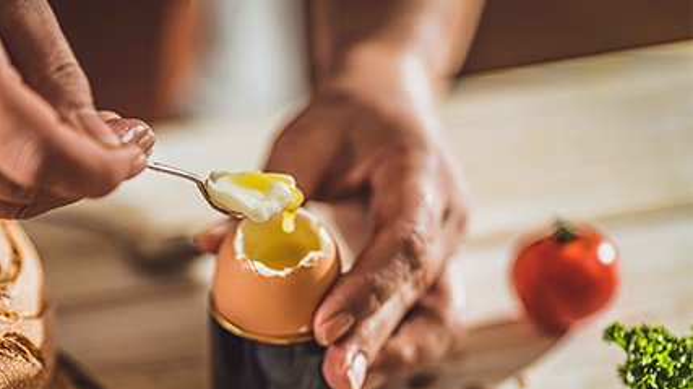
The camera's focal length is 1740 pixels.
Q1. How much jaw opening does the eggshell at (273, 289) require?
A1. The eggshell at (273, 289): about 1.7 in.

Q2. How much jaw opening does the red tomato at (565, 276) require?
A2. The red tomato at (565, 276): about 1.7 in.

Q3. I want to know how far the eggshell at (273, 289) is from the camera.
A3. Depth: 24.2 in.

